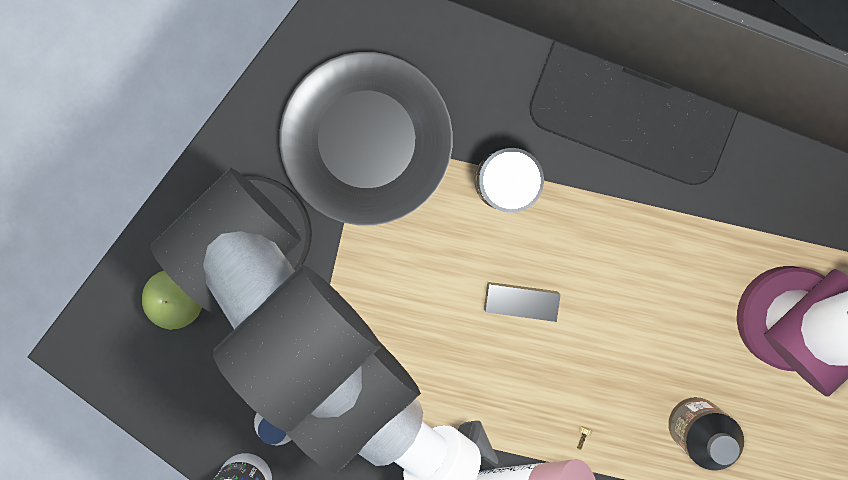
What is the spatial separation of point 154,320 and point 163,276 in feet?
0.16

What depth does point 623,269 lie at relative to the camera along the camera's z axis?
1301mm

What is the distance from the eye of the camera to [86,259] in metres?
1.98

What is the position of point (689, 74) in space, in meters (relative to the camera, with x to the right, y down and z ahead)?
(0.248, -0.155, 1.083)

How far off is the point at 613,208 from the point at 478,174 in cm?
18.3

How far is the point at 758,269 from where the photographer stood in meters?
1.30

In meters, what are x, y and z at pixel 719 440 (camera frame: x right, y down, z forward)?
(0.302, 0.205, 1.181)

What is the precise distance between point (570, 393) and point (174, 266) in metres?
0.49

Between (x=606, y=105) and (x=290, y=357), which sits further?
(x=606, y=105)

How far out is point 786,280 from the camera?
126.7 cm

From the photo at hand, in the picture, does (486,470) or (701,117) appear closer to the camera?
(486,470)

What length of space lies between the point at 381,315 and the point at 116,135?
858mm

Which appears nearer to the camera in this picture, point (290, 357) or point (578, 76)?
point (290, 357)

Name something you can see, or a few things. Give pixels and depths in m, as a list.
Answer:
- can (509, 180): 1.175 m
- bottle (706, 433): 1.203 m

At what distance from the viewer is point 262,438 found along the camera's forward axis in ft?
3.92

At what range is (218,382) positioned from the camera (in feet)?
4.29

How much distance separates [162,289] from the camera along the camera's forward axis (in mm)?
1245

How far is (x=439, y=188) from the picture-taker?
4.255ft
